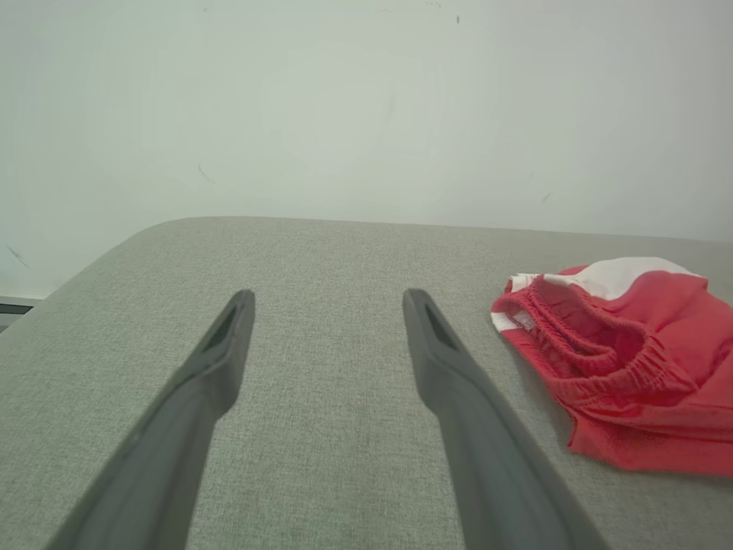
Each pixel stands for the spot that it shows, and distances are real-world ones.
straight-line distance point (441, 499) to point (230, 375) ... 15.7 cm
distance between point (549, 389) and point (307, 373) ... 14.9 cm
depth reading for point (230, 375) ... 8.1 cm
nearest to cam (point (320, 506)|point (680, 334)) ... point (320, 506)
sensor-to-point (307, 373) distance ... 24.7 cm
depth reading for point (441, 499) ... 18.7 cm
